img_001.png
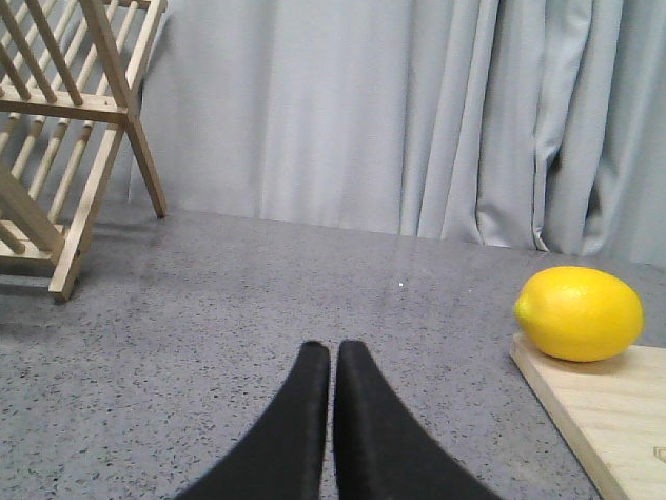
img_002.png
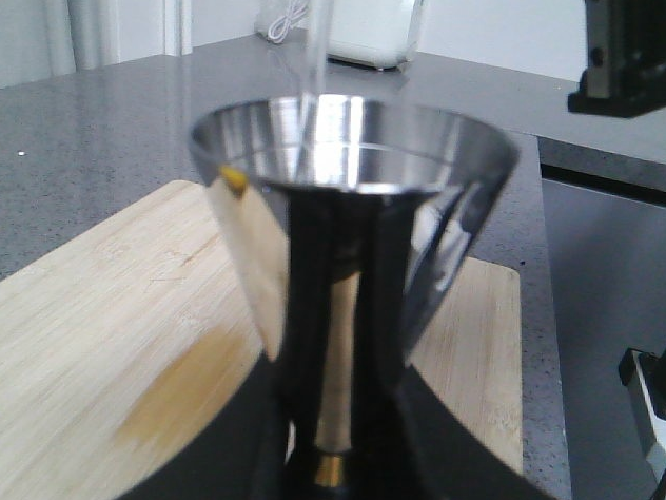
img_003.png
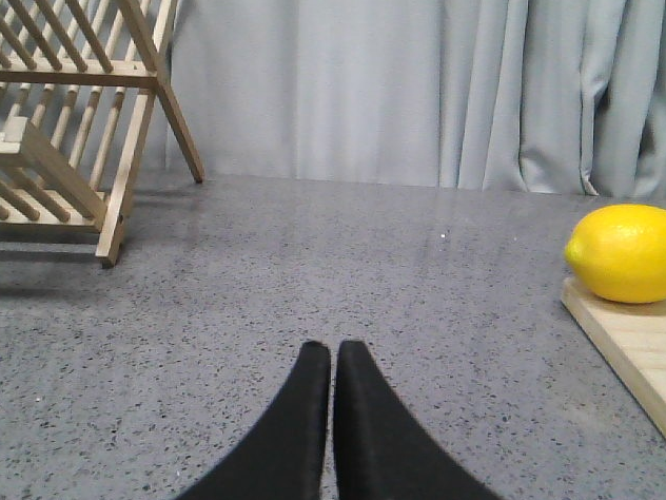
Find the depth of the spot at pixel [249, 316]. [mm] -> Approx. 350mm
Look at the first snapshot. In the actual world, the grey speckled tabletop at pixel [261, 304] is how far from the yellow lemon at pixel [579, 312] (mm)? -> Approx. 244mm
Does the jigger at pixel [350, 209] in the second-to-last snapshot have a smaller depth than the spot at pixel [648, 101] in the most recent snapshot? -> Yes
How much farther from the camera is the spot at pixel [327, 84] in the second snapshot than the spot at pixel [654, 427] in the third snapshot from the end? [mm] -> 552mm
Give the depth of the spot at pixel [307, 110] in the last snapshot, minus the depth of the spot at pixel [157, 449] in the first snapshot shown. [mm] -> 428mm
